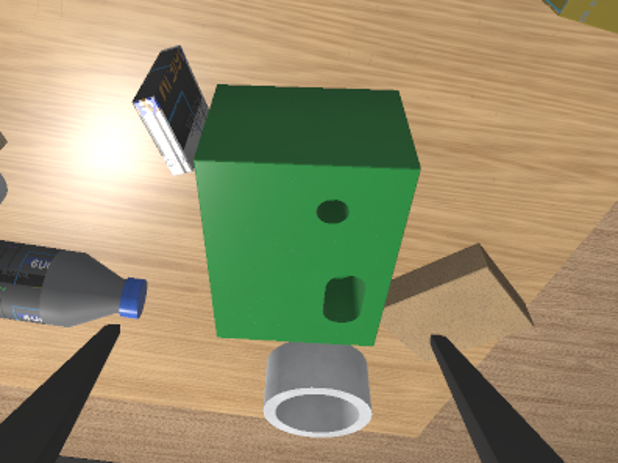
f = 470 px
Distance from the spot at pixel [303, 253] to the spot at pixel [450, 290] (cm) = 14.6
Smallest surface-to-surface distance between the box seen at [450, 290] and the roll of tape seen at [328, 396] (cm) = 5.5
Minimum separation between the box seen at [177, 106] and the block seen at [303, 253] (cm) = 0.5
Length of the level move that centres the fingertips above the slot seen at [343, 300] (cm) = 9.4
